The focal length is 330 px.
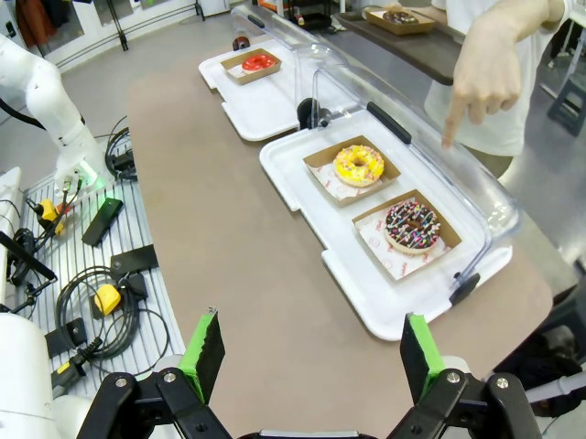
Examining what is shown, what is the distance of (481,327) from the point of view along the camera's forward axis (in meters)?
0.45

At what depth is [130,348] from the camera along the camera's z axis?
2.028 feet

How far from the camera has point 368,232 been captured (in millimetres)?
553

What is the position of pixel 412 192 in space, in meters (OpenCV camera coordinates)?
(0.210, -0.063, 0.565)

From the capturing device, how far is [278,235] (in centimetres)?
57.7

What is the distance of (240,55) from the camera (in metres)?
0.90

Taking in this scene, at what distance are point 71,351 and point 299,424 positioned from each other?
54.8 centimetres

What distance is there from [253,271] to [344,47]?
280.0 centimetres

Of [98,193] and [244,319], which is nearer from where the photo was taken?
[244,319]

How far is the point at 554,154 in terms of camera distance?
5.974 feet

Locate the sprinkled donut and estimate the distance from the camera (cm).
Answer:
[412,224], 52.4 cm

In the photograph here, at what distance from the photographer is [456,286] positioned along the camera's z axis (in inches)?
17.58

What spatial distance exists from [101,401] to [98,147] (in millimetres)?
1019

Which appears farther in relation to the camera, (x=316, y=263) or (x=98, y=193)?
(x=98, y=193)

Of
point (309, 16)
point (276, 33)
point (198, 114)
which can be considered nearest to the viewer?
point (276, 33)

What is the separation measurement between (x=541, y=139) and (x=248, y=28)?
218.9 cm

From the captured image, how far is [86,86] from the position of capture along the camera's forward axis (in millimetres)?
2823

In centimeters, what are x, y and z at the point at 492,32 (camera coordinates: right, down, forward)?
(23.9, -23.6, 30.1)
